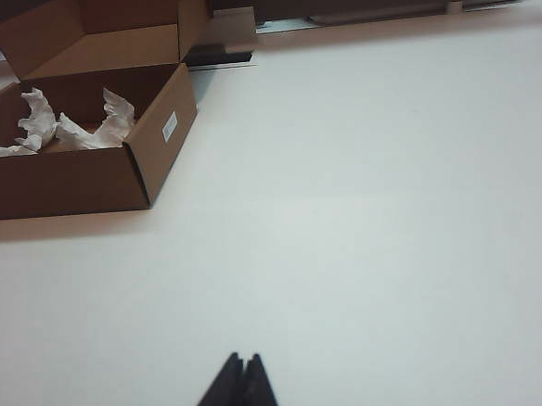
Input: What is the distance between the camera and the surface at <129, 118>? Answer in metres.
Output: 0.421 metres
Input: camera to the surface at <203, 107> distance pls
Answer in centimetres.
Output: 50.6 centimetres
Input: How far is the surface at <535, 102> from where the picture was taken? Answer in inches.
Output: 15.9 inches
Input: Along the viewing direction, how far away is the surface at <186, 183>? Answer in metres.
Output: 0.379 metres
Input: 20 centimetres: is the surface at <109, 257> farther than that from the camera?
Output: yes
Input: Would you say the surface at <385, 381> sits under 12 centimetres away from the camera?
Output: no
